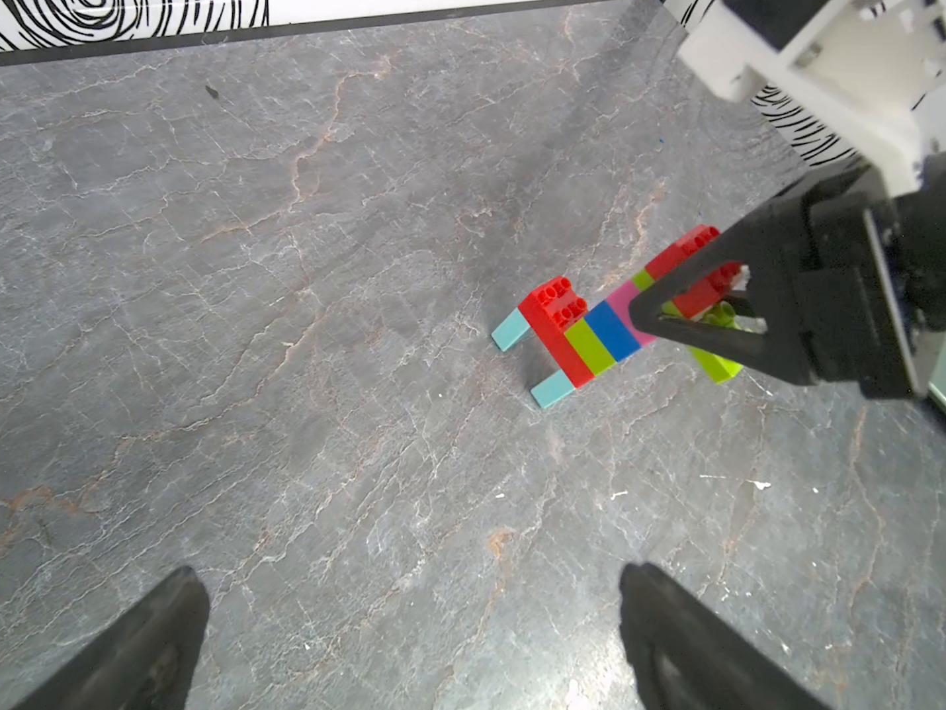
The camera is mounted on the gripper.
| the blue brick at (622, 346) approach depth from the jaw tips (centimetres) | 16.0 |
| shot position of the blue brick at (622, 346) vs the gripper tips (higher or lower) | higher |
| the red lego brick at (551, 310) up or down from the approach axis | down |
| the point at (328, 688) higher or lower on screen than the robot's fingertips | lower |
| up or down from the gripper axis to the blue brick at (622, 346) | down |
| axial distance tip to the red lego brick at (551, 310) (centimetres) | 20.1 |
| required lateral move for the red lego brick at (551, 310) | right |
